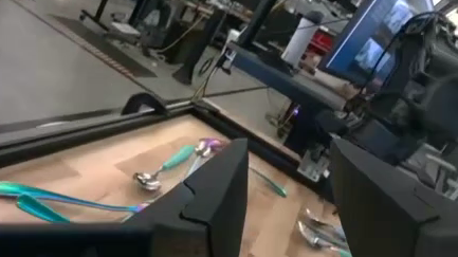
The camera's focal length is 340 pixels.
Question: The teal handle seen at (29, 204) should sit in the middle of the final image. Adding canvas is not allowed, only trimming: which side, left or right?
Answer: Right.

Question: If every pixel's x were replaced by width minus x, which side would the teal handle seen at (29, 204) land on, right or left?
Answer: Right.

